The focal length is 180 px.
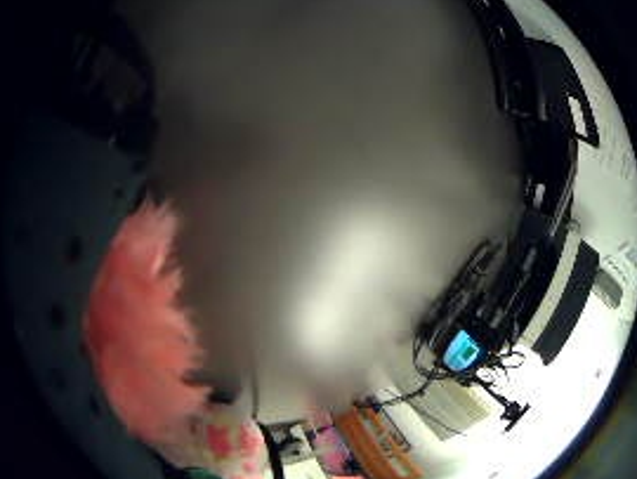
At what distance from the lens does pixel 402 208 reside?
0.116m

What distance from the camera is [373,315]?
0.154 metres

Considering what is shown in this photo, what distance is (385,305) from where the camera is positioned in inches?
6.05

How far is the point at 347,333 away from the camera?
15.1 cm

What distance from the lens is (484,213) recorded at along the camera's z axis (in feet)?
0.582

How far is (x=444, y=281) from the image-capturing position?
0.602 ft

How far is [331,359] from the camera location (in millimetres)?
159

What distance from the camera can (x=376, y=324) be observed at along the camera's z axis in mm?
162

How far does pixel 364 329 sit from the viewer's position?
0.158 m
